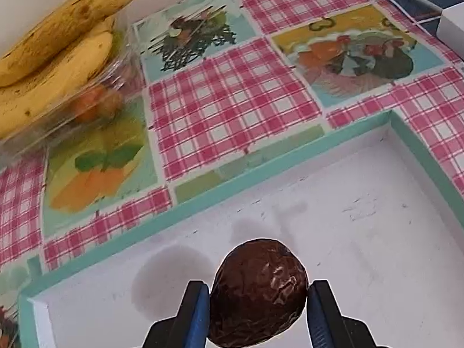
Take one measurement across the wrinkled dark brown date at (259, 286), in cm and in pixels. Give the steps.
Real size ≈ 3.7 cm
Endpoints: (256, 345), (262, 238)
Apparent size = √((262 - 256)² + (345 - 238)²) = 107 px
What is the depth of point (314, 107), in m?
0.25
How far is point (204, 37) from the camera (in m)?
0.33
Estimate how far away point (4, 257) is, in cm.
26.0
